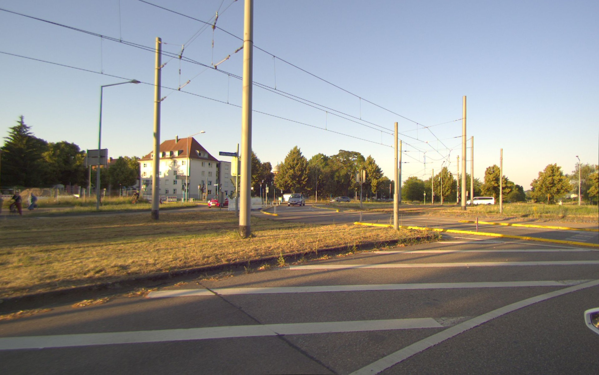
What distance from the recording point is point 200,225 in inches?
472

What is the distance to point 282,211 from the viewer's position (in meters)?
20.0

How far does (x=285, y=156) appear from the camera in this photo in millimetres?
69827

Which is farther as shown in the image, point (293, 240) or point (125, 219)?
point (125, 219)

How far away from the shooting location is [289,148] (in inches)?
2753

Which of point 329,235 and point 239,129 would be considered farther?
point 239,129

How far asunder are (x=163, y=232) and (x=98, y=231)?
2.22 m

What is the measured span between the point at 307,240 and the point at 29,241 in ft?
24.0

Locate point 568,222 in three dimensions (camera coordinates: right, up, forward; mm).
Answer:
(12336, -1433, 14218)

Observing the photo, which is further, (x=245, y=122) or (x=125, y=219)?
(x=125, y=219)

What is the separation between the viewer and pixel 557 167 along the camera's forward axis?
72.6 metres

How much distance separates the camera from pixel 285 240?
7.16 meters

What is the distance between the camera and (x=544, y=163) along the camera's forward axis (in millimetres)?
66401

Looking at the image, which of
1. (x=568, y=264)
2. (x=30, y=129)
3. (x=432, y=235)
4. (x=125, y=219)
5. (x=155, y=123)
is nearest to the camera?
(x=568, y=264)

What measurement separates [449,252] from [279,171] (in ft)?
207

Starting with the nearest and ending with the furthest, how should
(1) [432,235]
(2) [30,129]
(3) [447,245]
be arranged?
(3) [447,245] < (1) [432,235] < (2) [30,129]

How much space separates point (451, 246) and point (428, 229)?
2018 millimetres

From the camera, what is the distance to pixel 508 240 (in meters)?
8.91

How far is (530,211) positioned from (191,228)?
18917mm

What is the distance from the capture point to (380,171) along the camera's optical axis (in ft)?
253

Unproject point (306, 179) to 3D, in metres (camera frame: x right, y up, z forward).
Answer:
(1.04, 2.33, 69.79)

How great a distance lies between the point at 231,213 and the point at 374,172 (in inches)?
2470

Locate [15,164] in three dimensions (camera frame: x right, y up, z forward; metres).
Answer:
(-67.85, 5.83, 72.74)
